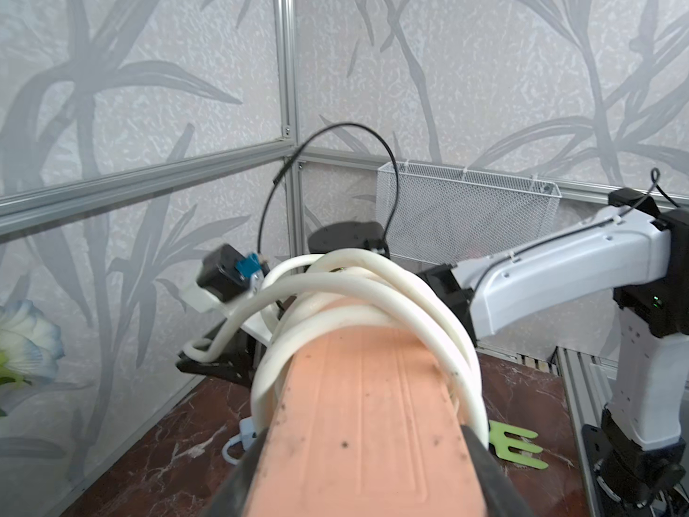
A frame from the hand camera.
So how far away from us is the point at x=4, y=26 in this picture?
Depth: 36.4 centimeters.

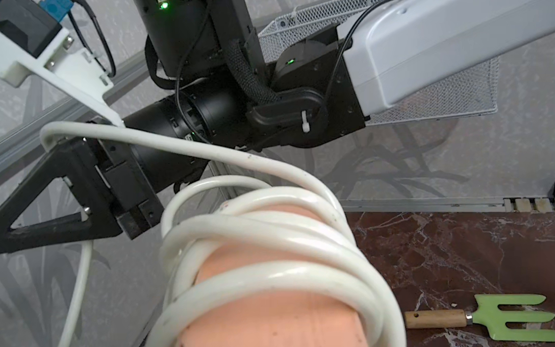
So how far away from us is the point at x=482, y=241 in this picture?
Depth: 58.7 centimeters.

